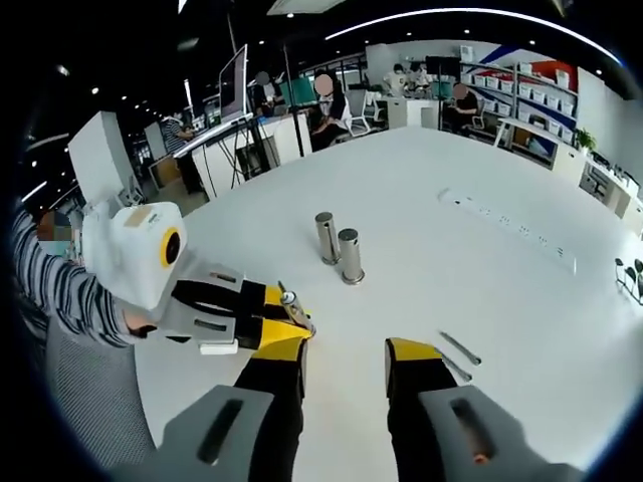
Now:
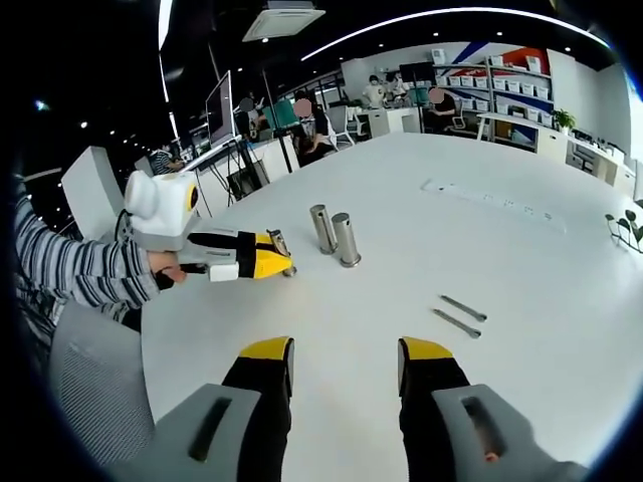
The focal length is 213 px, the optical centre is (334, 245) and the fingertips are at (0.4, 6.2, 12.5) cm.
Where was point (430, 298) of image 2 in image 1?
[429, 332]
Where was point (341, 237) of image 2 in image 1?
[346, 253]
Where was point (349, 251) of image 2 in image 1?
[352, 268]
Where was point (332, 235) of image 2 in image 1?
[336, 245]
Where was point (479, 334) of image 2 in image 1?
[471, 378]
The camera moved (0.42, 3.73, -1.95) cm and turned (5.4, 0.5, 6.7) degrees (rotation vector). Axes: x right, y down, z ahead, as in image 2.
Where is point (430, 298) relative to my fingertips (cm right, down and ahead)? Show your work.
Same point in image 1: (429, 332)
Lens distortion: too large to triangulate
Depth by eye ~ 19.2 cm
Right of the camera ~ 9.5 cm
Down from the camera ~ 5.3 cm
From the fingertips = (right, down, depth) - fingertips = (9.5, 5.3, 19.2) - (0.4, 6.2, 12.5) = (9.1, -0.9, 6.7) cm
Between the fingers? no
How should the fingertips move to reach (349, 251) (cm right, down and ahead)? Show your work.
Same point in image 1: (352, 268)
Lens distortion: small
Without the rotation = (352, 268) rotated by (-5.4, -0.5, -6.7) degrees = (354, 286)
Parallax in y = 286 - 251 = 35 px
Pixels from centre = 286 - 245 = 41 px
Depth = (focal length * move down - pixels from centre * move ahead) / parallax = (213 * 3.73 - 41 * (-1.95)) / 35 = (794.49 - (-79.95)) / 35 = 874.44 / 35 = 25.0 cm
Right of the camera = (x - centre x) * depth / focal length = (349 - 334) * 25.0 / 213 = 1.8 cm
Down from the camera = (y - centre y) * depth / focal length = (251 - 245) * 25.0 / 213 = 0.7 cm
From the fingertips = (right, down, depth) - fingertips = (1.8, 0.7, 25.0) - (0.4, 6.2, 12.5) = (1.4, -5.5, 12.5) cm
Between the fingers? no
